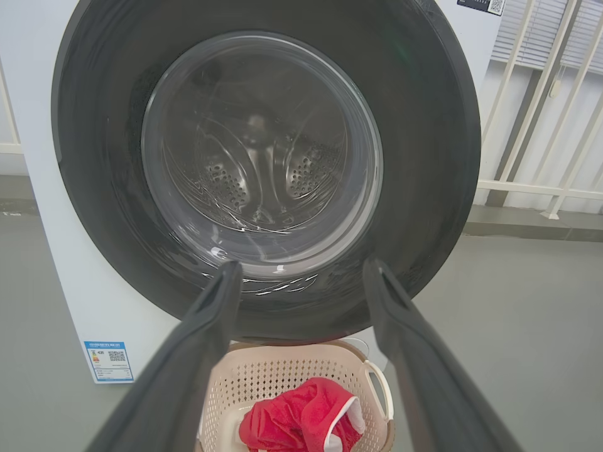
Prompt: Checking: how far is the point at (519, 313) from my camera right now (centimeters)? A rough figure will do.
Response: The z-distance from the camera to the point at (519, 313) is 103 cm.

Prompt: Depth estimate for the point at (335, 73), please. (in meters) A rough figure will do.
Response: Relative to the camera, the point at (335, 73) sits at a depth of 0.38 m.

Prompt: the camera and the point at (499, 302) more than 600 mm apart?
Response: Yep.

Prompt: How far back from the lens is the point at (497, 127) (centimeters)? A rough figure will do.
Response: Measured from the camera, the point at (497, 127) is 137 cm away.

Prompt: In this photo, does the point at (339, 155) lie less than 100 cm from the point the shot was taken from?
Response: Yep.

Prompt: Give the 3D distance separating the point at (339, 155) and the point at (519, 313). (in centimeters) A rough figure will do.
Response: From the point at (339, 155) to the point at (519, 313) it is 100 cm.

